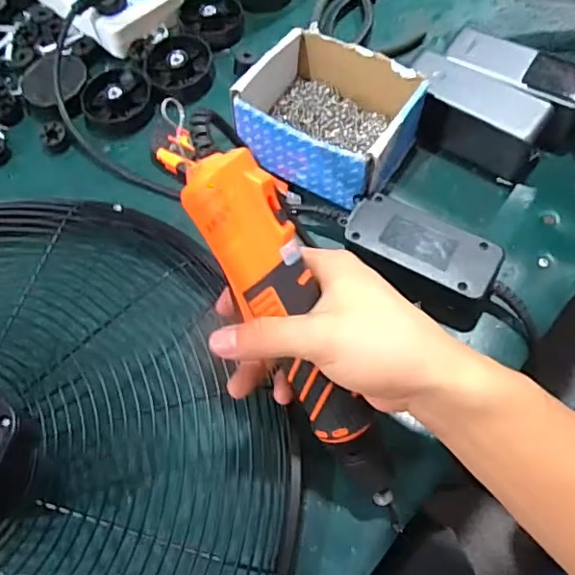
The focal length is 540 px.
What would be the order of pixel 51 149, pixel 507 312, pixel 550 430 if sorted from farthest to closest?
pixel 51 149 → pixel 507 312 → pixel 550 430

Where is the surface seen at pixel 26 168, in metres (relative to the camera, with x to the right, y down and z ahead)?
(-0.251, -0.114, 0.523)

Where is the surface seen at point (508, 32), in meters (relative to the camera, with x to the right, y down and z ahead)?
(0.231, -0.267, 0.568)

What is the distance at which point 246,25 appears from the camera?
1.834 feet

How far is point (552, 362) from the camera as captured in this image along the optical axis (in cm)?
90.1

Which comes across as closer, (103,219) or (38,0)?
(103,219)

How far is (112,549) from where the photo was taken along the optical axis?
37.7 cm

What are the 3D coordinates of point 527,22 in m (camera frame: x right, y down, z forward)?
(0.251, -0.277, 0.568)

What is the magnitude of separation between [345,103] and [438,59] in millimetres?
89

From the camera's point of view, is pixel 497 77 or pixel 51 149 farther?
pixel 51 149

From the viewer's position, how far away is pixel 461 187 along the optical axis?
48.1 cm

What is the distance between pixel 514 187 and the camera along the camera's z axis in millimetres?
475

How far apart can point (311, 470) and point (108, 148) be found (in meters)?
0.351

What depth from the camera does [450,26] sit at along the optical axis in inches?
22.44

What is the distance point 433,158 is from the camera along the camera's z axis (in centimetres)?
49.3

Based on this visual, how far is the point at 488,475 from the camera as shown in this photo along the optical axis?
0.316m

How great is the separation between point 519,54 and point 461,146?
0.097 metres

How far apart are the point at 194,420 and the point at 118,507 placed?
0.078 meters

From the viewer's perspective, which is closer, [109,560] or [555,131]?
[109,560]

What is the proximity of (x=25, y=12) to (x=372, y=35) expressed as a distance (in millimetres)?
368

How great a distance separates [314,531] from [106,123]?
409 millimetres

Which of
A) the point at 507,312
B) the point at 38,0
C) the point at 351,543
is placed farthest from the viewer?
the point at 38,0

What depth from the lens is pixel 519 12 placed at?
1.891 ft
